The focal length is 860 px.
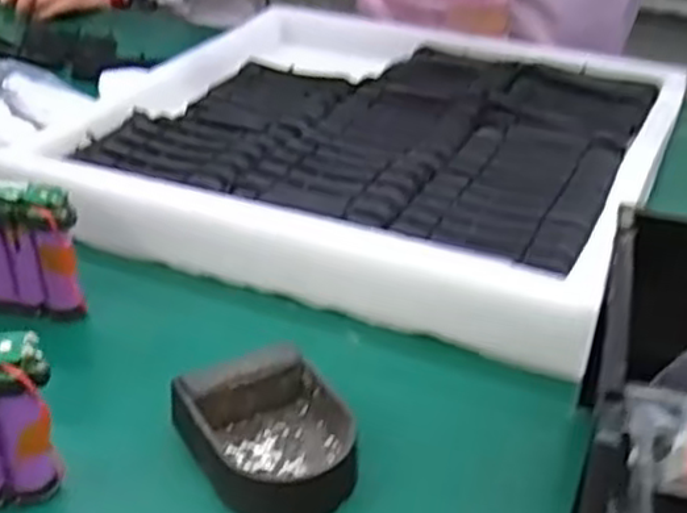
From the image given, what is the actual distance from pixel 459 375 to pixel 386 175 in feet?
0.622

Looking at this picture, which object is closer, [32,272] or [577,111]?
[32,272]

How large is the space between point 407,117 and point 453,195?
0.146 metres

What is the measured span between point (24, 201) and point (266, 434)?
0.678 feet

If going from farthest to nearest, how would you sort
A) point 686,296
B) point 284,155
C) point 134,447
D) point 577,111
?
point 577,111
point 284,155
point 686,296
point 134,447

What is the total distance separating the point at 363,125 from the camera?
0.729 metres

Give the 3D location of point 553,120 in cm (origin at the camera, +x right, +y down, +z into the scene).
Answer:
(17.8, -11.6, 73.7)

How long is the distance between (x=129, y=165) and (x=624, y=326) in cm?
41.8

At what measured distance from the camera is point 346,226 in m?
0.585

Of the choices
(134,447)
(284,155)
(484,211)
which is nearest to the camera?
(134,447)

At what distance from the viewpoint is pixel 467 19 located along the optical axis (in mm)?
948

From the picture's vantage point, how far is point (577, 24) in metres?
0.953

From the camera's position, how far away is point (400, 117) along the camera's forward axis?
0.740 metres

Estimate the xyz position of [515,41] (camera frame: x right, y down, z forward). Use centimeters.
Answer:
(18.1, -22.7, 91.2)

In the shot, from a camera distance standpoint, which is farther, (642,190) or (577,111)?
(577,111)

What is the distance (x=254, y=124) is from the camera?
2.374 ft

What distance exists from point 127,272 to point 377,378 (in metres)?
0.202

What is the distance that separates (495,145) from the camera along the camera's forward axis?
27.20 inches

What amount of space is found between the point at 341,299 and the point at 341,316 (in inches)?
0.77

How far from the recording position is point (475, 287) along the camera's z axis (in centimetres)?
54.5

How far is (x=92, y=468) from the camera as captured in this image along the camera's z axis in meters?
0.457

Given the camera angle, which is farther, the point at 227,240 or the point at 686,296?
the point at 227,240

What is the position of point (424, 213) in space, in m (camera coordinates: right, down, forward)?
(0.056, -0.030, 0.598)
